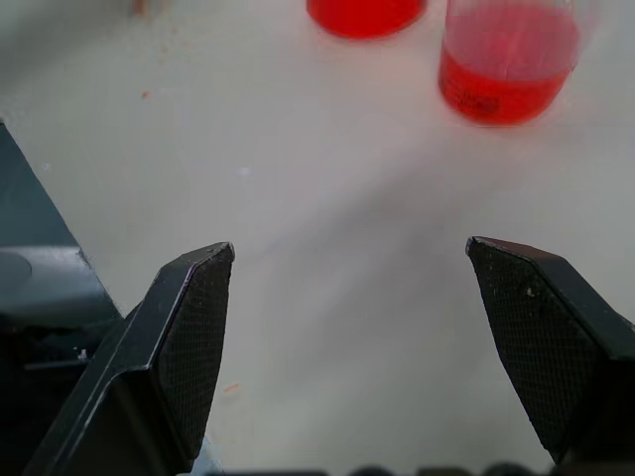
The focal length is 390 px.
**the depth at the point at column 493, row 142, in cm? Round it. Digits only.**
20

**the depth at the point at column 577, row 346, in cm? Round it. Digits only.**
6

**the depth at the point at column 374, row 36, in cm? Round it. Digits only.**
25

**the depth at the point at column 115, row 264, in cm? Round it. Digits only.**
20

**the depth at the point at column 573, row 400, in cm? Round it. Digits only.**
6

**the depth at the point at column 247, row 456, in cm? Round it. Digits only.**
15

